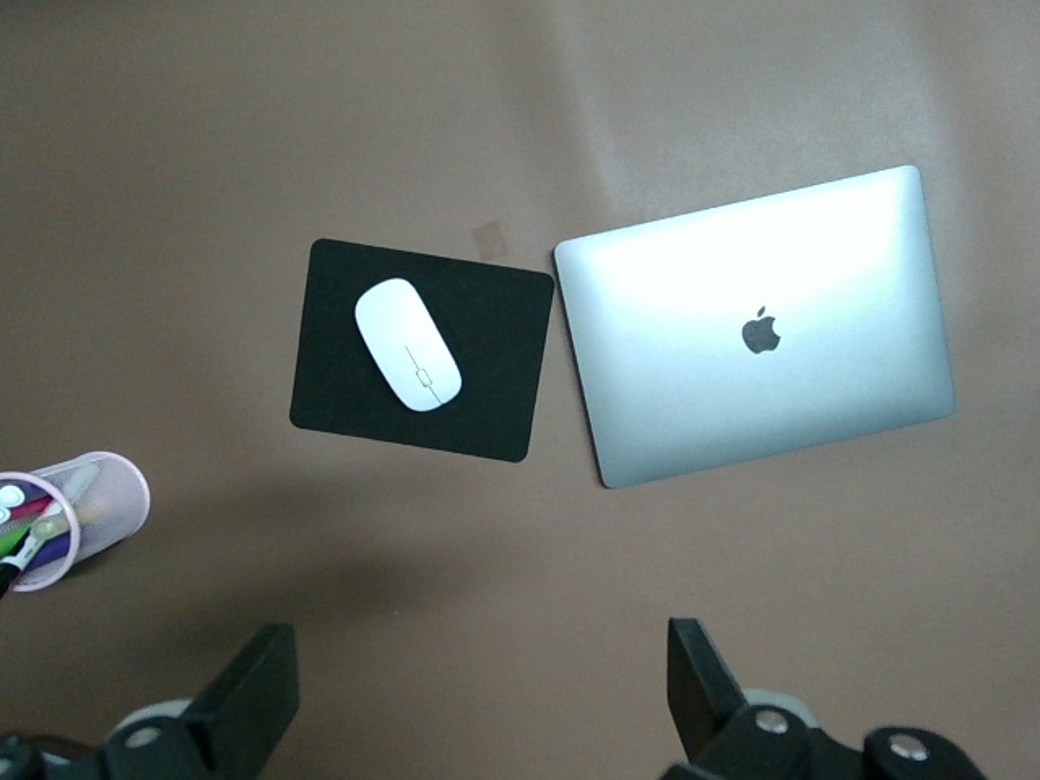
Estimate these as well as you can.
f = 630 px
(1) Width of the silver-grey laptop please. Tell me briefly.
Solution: Around 20.8 cm, I'd say.
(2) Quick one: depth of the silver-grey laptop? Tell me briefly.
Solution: Roughly 51.7 cm from the viewpoint.
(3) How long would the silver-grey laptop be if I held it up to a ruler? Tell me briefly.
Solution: Roughly 30.0 cm.
